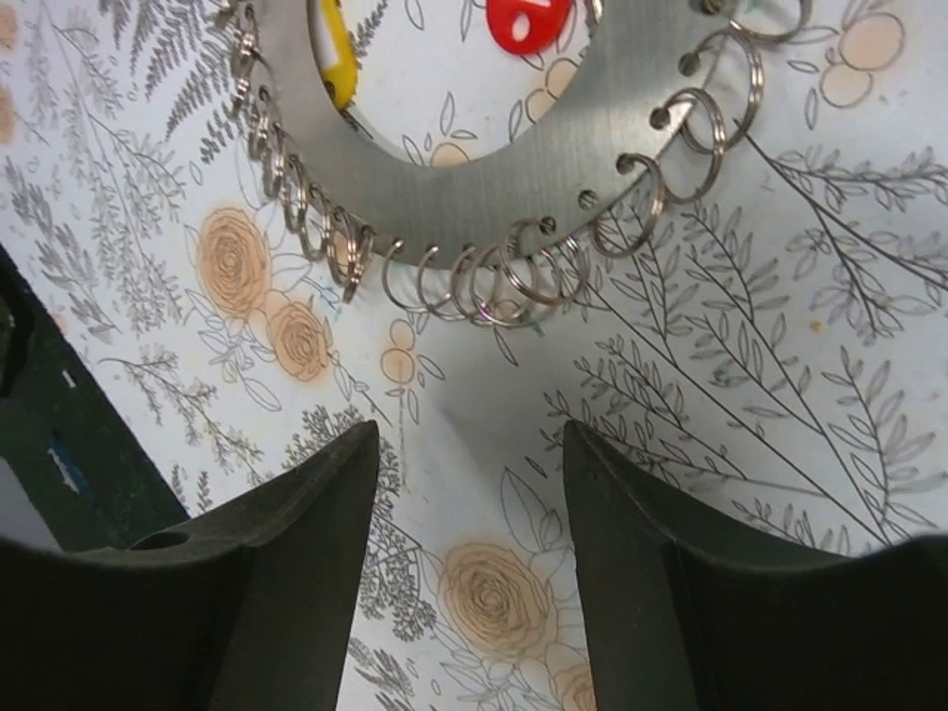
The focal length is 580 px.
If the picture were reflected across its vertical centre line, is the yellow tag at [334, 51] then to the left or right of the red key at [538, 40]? right
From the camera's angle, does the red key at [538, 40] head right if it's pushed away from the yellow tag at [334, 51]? yes
